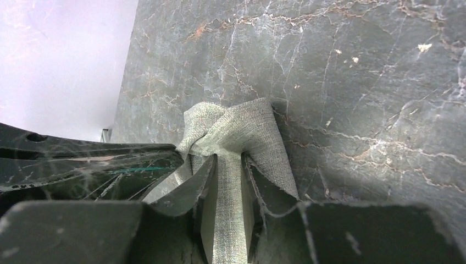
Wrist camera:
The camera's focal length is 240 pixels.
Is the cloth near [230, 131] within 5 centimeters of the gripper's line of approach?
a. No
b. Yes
b
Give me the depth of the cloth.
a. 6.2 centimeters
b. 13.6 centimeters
b
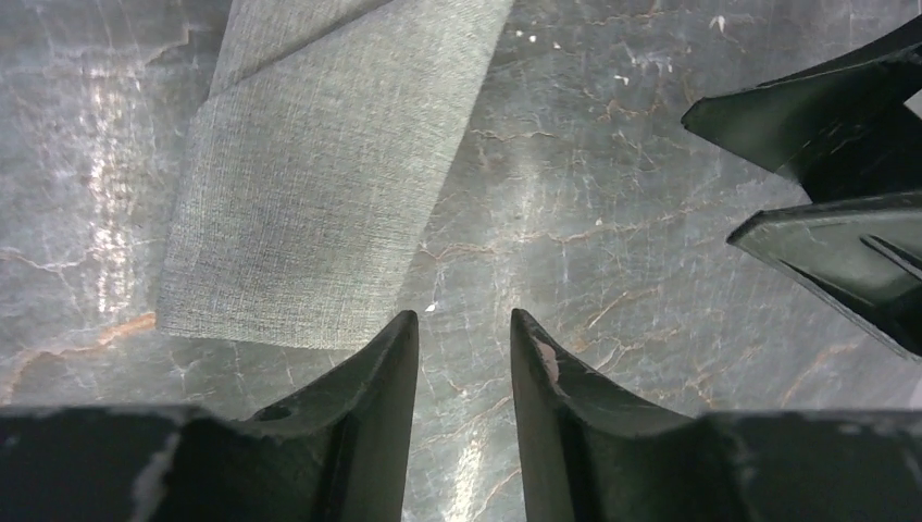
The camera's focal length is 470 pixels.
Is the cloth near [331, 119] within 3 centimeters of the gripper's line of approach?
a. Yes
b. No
b
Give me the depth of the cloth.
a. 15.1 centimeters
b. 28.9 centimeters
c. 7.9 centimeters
a
